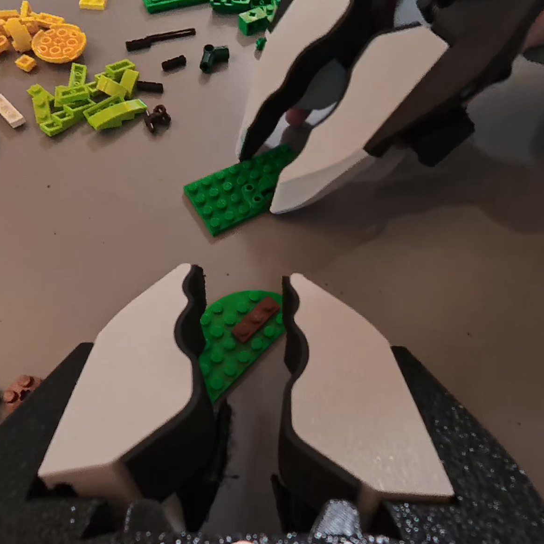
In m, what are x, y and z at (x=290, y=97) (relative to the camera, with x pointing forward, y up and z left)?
(0.186, 0.081, -0.007)

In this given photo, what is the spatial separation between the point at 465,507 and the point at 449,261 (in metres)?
0.153

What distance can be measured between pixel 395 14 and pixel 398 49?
0.053m

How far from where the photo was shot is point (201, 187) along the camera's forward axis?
0.197 meters

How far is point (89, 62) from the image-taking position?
236mm

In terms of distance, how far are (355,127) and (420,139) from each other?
3.0 centimetres

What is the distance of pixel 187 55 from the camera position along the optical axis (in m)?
0.247

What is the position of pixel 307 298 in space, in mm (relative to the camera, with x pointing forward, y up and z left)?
(112, -8, -10)

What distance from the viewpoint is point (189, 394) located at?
0.247 ft

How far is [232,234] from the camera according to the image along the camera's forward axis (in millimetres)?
190

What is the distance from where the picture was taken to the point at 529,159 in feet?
0.766

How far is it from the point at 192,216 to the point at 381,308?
4.07 inches

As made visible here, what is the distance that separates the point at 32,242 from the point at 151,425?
150mm

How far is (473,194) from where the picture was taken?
21.8cm

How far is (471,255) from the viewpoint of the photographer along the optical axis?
20.0 cm

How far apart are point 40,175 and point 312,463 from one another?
202mm

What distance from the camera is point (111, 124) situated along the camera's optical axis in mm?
208

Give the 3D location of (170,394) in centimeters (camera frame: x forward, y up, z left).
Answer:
(7.5, -2.6, 2.2)
